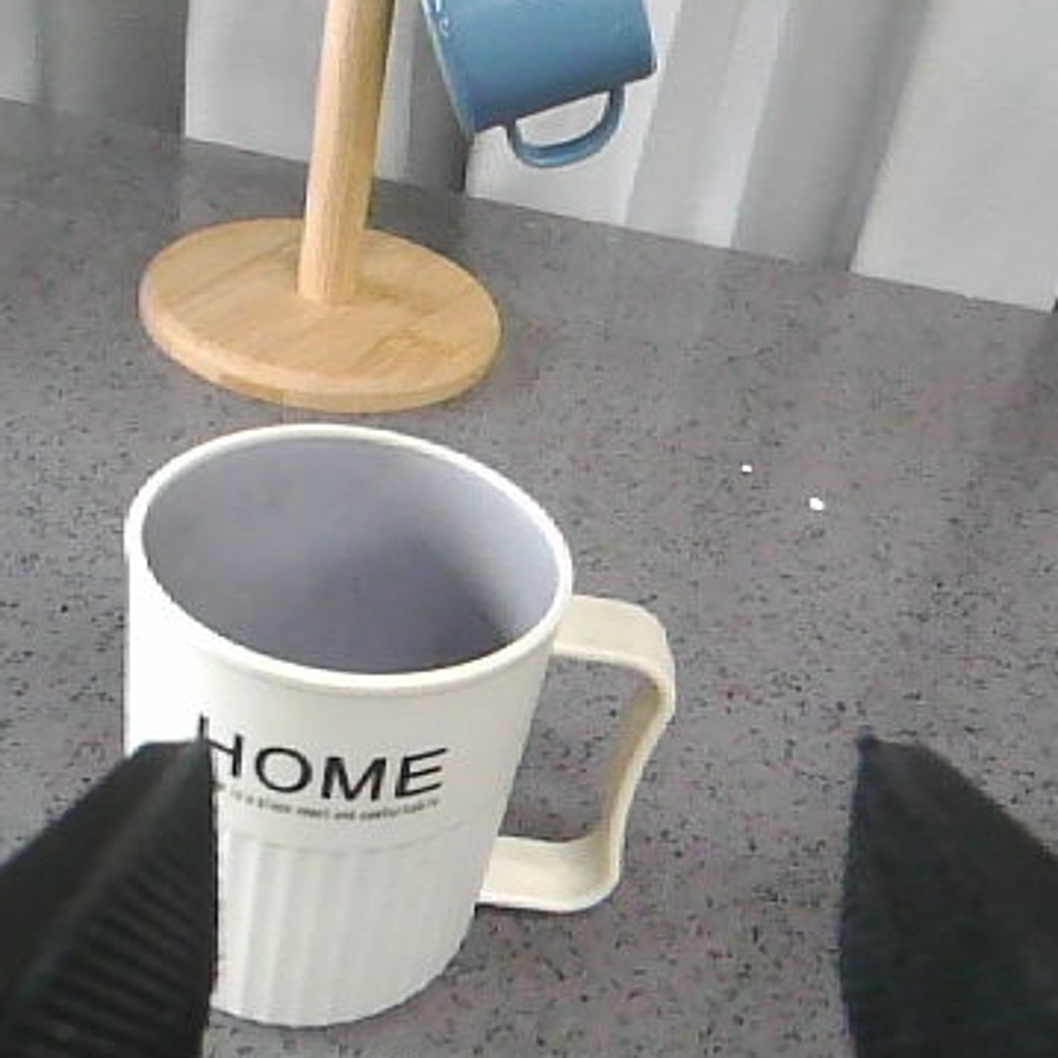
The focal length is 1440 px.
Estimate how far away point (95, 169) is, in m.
0.61
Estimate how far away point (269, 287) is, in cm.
52.6
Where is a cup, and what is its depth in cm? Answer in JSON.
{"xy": [352, 605], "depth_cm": 32.2}
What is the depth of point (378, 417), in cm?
49.0
